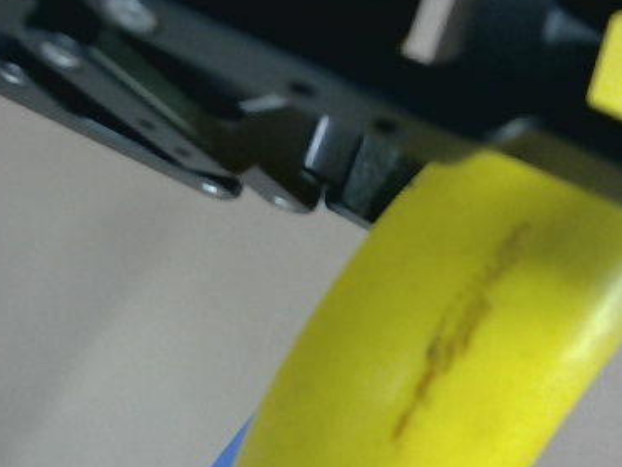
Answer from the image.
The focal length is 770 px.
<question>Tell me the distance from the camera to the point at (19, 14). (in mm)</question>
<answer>I'd estimate 104 millimetres.</answer>
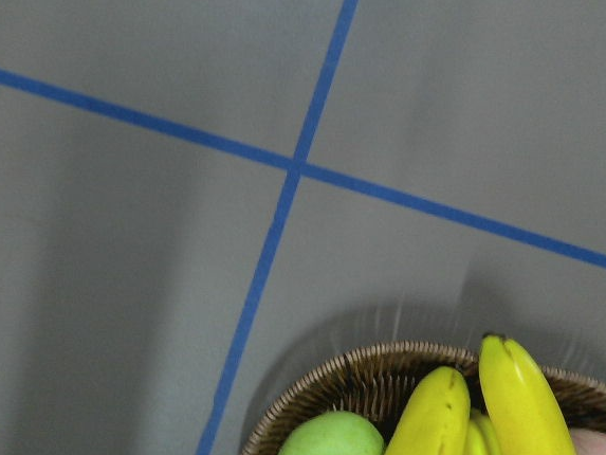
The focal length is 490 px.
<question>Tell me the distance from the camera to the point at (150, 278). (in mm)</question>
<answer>I'd estimate 343 millimetres.</answer>
